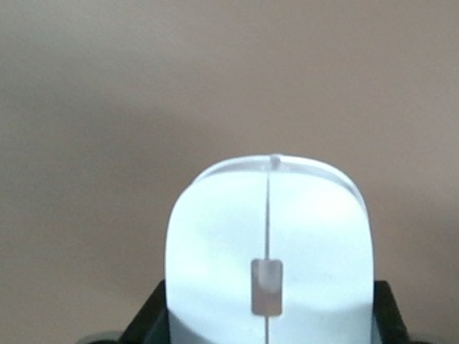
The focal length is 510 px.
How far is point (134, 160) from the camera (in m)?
0.30
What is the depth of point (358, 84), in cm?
28.8
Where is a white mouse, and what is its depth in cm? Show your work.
Position in the image: (270, 260)
Endpoints: (167, 298), (372, 298)
Apparent span = 372 - 167 = 205 px
Actual span ≈ 5.4 cm
Depth = focal length · actual span / apparent span = 510 · 5.4 / 205 = 13.4 cm
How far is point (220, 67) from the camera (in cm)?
29.2
